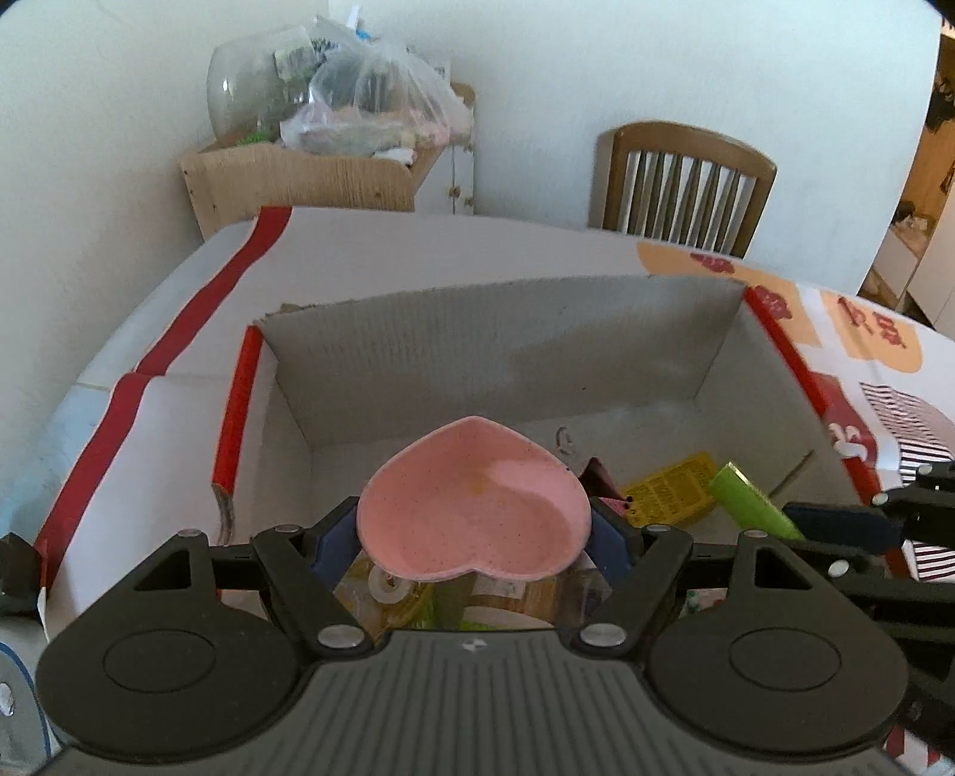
[request] How wide should I open the fingers to get around the pink bowl, in mm? Leave out the unit.
[reply] 73
